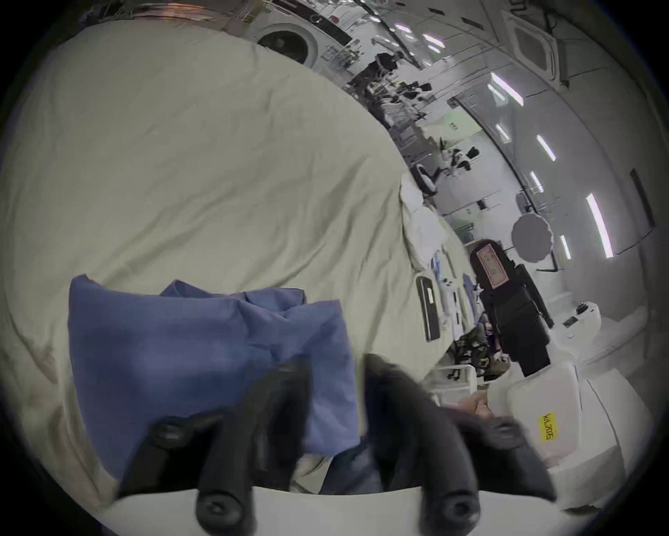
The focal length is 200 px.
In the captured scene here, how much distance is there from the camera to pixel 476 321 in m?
1.559

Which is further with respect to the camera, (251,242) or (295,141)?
(295,141)

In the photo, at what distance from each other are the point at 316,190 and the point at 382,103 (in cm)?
449.2

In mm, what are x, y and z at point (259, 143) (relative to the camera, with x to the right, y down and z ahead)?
(-110, -182, 239)

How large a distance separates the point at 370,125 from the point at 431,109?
6414 millimetres

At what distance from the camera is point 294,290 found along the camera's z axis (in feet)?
0.687

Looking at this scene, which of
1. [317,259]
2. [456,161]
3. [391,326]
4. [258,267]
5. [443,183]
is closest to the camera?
[258,267]

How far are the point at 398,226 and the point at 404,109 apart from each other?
14.940ft

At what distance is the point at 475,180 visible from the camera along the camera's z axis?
342.2 centimetres

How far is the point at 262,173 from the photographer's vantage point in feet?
0.760

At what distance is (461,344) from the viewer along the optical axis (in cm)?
197.8

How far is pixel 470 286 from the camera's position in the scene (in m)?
1.726

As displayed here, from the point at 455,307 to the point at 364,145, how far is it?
615 mm

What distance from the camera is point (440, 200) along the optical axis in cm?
401.5

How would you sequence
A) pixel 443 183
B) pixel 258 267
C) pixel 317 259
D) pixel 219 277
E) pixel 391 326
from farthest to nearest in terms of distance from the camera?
pixel 443 183
pixel 391 326
pixel 317 259
pixel 258 267
pixel 219 277

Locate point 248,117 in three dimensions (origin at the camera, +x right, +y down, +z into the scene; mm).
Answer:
(-138, -240, 237)

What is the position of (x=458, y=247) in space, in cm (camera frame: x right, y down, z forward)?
(153.7, -25.7, 215.7)

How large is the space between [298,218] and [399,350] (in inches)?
10.68

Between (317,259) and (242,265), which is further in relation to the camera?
(317,259)

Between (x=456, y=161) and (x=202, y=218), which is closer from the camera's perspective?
(x=202, y=218)

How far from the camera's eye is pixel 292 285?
0.217 meters

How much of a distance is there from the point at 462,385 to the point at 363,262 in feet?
5.384

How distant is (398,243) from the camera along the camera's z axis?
0.439 m
